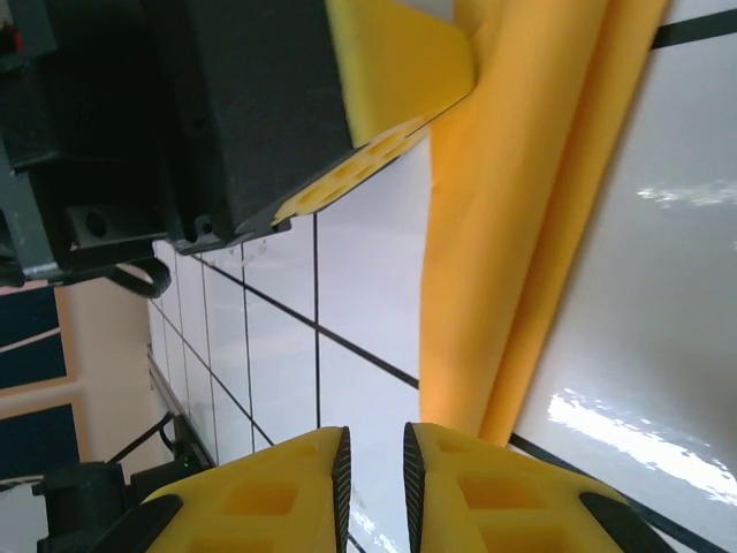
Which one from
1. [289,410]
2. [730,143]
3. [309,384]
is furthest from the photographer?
[289,410]

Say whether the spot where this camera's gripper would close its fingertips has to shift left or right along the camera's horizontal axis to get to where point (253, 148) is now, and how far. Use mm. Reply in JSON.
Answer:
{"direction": "left", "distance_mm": 28}

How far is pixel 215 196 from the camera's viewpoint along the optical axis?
0.12 metres

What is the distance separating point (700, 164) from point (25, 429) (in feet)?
2.68

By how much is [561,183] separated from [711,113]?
0.03m

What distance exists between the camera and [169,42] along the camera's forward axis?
10.6 centimetres

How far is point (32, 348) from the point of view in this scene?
622mm

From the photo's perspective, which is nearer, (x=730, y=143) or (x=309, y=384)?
(x=730, y=143)

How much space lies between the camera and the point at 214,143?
10.8cm

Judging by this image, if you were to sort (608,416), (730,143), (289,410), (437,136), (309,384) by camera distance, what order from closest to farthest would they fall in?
(730,143), (608,416), (437,136), (309,384), (289,410)

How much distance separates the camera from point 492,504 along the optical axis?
0.233 ft

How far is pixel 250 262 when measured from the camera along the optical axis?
0.29 meters

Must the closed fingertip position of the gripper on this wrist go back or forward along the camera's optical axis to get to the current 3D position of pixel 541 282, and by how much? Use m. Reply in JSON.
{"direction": "forward", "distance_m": 0.019}

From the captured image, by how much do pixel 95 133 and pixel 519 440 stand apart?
131mm

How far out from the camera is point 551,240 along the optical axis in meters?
0.11

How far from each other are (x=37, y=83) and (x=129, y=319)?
2.198 feet

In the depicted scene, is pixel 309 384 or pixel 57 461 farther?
pixel 57 461

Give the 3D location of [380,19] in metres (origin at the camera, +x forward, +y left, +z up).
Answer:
(0.098, -0.003, 0.057)

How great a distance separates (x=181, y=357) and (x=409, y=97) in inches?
18.68

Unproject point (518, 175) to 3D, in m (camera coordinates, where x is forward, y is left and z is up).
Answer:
(0.103, -0.034, 0.024)

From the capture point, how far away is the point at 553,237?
0.11m

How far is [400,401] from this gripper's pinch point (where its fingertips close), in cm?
8.1

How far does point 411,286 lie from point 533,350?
54 millimetres

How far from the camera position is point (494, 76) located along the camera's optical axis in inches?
4.17

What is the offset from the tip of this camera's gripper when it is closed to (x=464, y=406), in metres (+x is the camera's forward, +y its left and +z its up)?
(0.031, -0.024, 0.000)

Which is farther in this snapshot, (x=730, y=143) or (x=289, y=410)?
(x=289, y=410)

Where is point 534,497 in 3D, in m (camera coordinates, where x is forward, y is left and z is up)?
(0.065, -0.024, -0.031)
